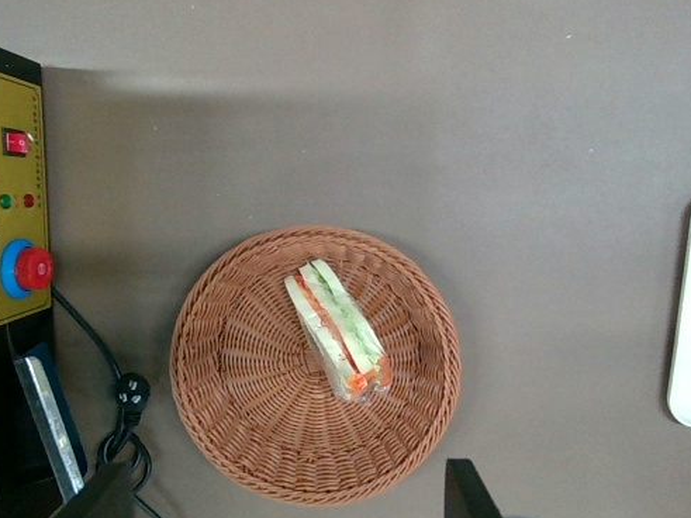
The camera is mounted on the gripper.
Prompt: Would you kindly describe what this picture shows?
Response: A wrapped sandwich lies in a round woven basket on a grey surface, with a yellow control panel bearing a red button and a black cable to the left.

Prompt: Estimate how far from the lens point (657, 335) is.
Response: 59.3 cm, roughly.

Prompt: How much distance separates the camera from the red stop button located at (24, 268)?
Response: Close to 53.0 cm.

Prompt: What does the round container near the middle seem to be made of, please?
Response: Woven wicker or a similar material

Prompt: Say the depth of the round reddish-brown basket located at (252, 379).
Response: 60.3 cm or so.

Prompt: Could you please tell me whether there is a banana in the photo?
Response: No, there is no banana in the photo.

